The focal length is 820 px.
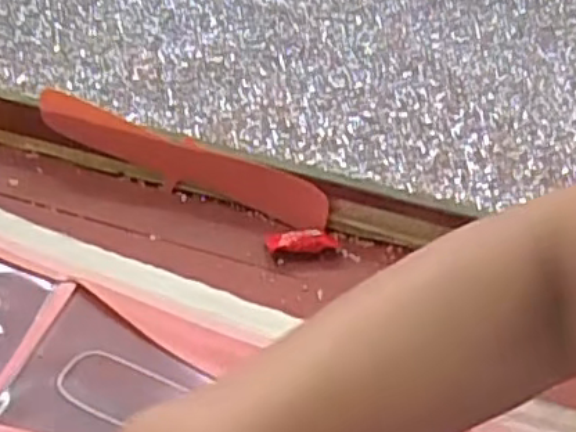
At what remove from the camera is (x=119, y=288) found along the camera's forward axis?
51.5cm

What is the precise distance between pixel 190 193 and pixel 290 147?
111 millimetres

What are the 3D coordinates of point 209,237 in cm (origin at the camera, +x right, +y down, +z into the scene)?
(-5.4, 1.4, 57.1)

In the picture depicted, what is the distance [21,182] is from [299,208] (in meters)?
0.210

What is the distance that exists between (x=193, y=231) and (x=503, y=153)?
0.279 meters

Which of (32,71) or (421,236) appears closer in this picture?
(421,236)

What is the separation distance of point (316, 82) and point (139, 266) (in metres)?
0.307

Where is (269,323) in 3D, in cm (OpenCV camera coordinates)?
(-1.1, 6.3, 49.2)

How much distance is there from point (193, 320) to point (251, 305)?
36mm

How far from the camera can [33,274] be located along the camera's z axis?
520 mm

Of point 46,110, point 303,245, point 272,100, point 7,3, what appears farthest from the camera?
point 7,3

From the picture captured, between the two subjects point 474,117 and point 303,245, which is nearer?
point 303,245

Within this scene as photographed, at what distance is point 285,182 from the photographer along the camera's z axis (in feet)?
1.896

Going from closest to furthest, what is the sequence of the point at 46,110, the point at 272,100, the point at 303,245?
the point at 303,245, the point at 46,110, the point at 272,100

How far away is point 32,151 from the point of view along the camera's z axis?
647 mm

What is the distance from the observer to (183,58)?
0.784m

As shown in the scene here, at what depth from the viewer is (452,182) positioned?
650 mm

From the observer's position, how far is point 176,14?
0.880 metres

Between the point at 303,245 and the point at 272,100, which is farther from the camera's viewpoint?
the point at 272,100

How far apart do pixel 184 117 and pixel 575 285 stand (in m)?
0.418

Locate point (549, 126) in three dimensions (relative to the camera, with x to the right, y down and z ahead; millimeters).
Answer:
(236, -81, 730)

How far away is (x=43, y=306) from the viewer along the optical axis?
50.3cm

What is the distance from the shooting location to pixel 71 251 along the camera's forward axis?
0.538 metres
